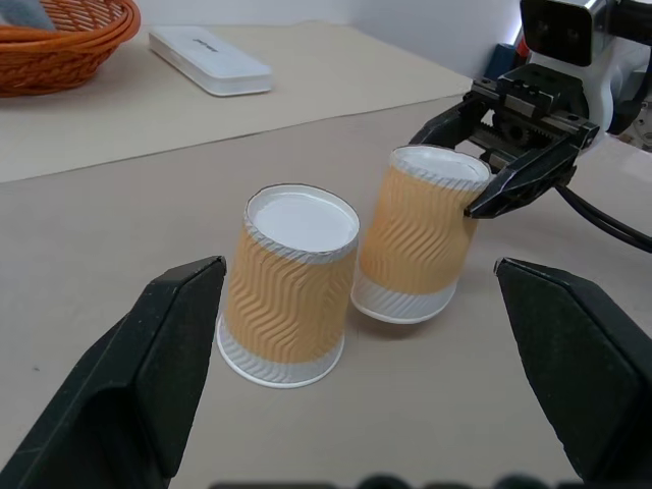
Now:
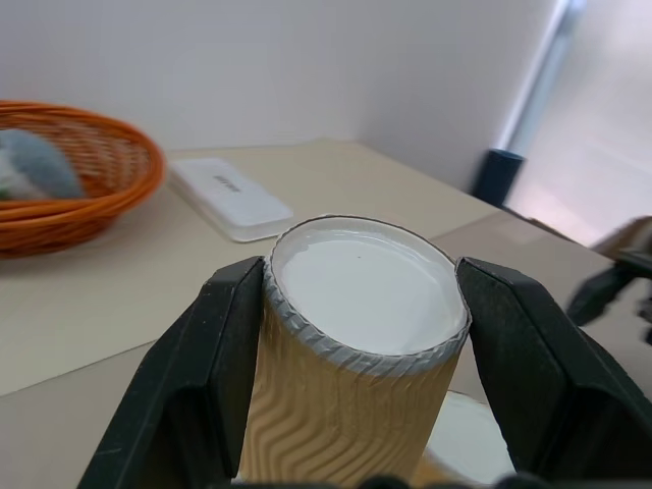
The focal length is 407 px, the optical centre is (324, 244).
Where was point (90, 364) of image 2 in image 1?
[76, 168]
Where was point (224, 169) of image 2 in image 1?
[204, 35]
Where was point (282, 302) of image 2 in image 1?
moved
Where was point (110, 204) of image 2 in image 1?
[84, 40]
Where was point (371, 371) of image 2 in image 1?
moved
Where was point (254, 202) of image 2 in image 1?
[232, 60]
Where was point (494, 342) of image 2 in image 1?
on the gripper
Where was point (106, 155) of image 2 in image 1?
[83, 13]
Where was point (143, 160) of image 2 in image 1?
[119, 15]
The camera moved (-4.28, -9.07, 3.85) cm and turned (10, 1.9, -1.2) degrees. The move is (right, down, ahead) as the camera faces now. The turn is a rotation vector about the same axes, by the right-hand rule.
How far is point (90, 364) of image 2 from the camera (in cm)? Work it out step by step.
Same point in image 1: (76, 168)
Lens distortion: small
Without the rotation = (76, 168) rotated by (-10, -1.9, 1.2) degrees = (63, 234)
Disparity in y = 234 − 364 = -130 px
Pixels from centre = 234 − 244 = -10 px
Depth = (focal length × move down − pixels from centre × move ahead) ÷ disparity = (407 × (-9.07) − (-10) × 3.85) ÷ (-130) = (-3691.49 − (-38.5)) ÷ (-130) = -3652.99 ÷ (-130) = 28.1 cm
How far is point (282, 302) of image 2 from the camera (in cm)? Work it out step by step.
Same point in image 1: it moved, so can't triangulate
Estimated depth ≈ 9.1 cm
